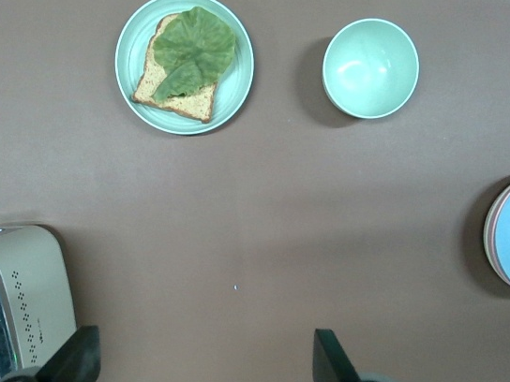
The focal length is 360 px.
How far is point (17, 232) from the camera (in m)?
0.487
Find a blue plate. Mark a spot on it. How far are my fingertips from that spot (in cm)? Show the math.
Where the fingertips would meet: at (207, 349), depth ≈ 16.4 cm
Blue plate: at (140, 27), depth ≈ 52.3 cm
Forward = object depth − fingertip depth = 52.3 − 16.4 = 35.9 cm
Right of the fingertips ≈ -12.0 cm
Down from the fingertips ≈ -33.0 cm
Total distance = √(forward² + right² + down²) = √(35.9² + (-12.0)² + (-33.0)²) = 50.2 cm
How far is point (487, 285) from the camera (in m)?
0.589
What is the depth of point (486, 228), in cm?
55.8
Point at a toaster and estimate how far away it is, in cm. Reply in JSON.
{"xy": [0, 313], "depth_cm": 39.4}
